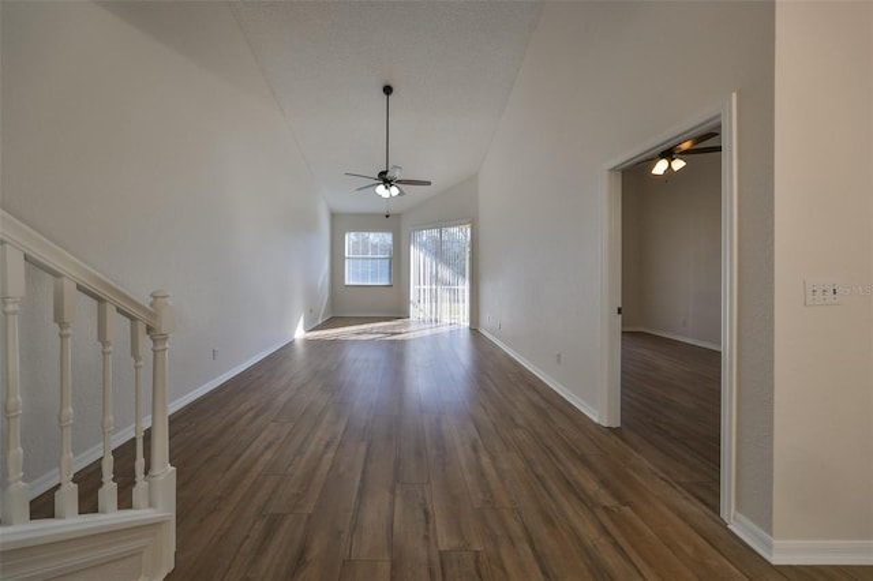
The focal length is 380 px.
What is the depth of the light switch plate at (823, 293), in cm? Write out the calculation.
Edge pixels: (803, 293), (844, 293)
Physical span ~ 16.3 cm
Span in pixels = 844 - 803 = 41 px
Depth = focal length * physical span / span in pixels = 380 * 16.3 / 41 = 151.1 cm
